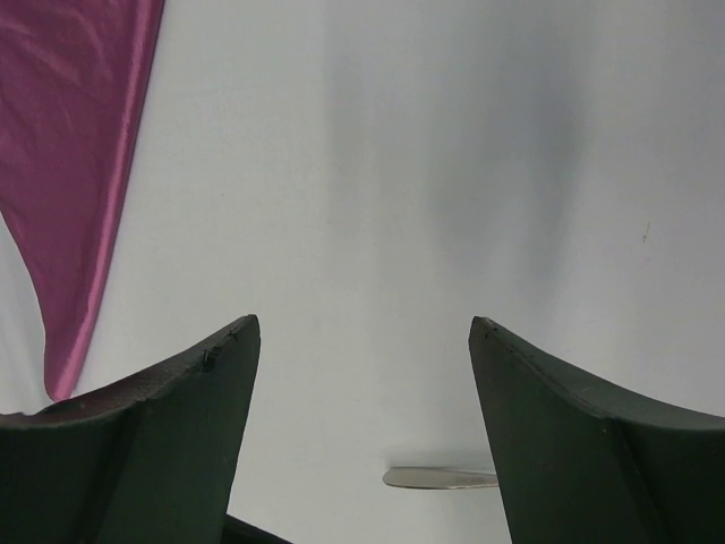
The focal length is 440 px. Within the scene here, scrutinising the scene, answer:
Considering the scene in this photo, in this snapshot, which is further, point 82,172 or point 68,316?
point 68,316

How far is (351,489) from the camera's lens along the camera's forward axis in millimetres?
340

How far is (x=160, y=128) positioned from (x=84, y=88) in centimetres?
9.3

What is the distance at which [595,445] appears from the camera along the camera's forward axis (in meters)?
0.068

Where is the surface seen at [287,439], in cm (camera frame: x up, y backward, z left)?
(-14.2, -35.9, 6.5)

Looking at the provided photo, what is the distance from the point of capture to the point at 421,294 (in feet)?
0.899

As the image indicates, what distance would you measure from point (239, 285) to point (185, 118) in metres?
0.130

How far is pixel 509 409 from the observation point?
0.109m

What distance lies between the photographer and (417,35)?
0.239 metres

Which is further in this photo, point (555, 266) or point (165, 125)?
point (165, 125)

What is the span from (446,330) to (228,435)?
0.179 metres

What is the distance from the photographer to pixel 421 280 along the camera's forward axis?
0.272 m

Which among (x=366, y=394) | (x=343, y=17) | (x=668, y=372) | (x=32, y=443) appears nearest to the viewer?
(x=32, y=443)

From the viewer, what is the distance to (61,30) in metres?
0.367

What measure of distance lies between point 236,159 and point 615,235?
0.245m

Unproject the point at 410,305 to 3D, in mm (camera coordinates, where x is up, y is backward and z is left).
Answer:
(-24, -279, -28)

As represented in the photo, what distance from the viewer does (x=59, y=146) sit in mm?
401
